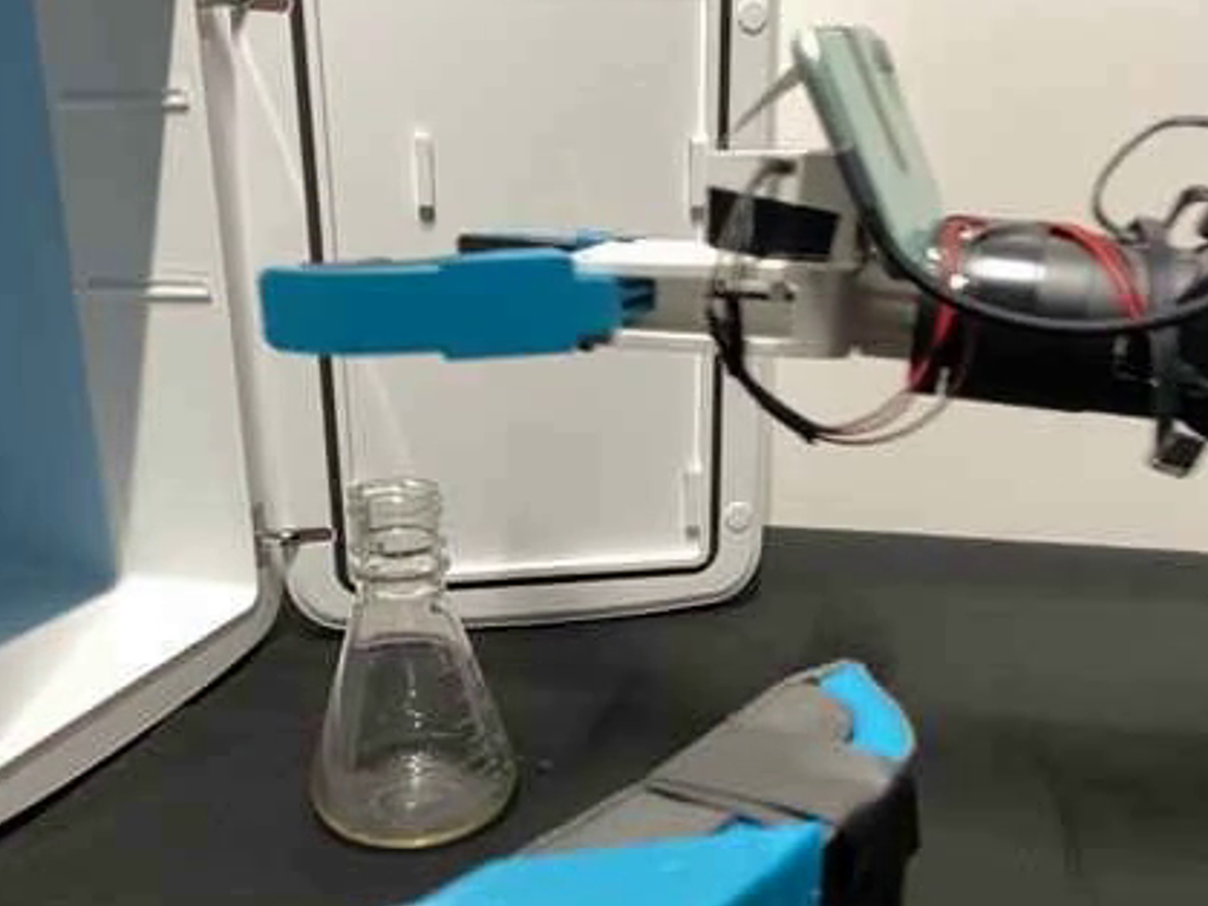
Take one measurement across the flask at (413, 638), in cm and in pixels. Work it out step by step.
True size ≈ 13.8 cm
Opposite edges: (413, 480), (413, 846)
Size in pixels = 846 − 480 = 366 px
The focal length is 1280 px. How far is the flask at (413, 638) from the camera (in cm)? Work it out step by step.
Depth = focal length × true size ÷ size in pixels = 1280 × 13.8 ÷ 366 = 48.3 cm
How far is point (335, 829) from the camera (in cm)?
49.5
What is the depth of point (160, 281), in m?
0.633
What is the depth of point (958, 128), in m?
0.774
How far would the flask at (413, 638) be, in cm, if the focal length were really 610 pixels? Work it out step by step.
Depth = focal length × true size ÷ size in pixels = 610 × 13.8 ÷ 366 = 23.0 cm
